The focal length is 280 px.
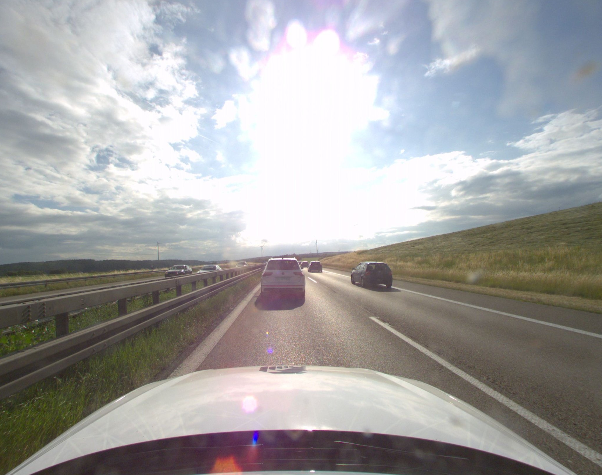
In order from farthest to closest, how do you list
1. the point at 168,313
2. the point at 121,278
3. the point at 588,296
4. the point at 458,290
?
the point at 121,278
the point at 458,290
the point at 588,296
the point at 168,313

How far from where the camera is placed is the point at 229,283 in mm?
12204

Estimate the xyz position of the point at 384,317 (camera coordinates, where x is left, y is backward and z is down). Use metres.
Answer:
(-2.15, -7.52, 2.07)

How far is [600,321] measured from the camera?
7454 mm

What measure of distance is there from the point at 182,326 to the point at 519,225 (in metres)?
89.4

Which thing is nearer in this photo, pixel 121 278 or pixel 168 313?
pixel 168 313

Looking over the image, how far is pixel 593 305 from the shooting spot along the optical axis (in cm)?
990

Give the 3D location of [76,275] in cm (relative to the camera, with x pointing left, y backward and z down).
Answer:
(1842, -2164, 300)

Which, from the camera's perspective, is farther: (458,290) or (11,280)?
(11,280)

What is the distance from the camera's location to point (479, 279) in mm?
19037

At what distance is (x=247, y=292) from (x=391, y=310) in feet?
24.0

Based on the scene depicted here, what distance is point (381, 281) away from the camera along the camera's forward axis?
15.3m

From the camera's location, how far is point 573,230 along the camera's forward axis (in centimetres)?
4355

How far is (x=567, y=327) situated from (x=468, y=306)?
2923mm

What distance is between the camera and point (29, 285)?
16719 millimetres

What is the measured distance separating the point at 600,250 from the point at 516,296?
2081 cm

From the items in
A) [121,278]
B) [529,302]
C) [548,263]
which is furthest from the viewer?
[121,278]

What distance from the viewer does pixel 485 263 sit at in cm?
2993

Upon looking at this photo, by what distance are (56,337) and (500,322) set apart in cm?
872

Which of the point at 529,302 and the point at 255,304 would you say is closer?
the point at 255,304

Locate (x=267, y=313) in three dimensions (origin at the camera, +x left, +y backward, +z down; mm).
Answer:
(993, -8002, 2174)

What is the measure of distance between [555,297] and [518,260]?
1655 cm

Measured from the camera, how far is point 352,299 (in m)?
11.0
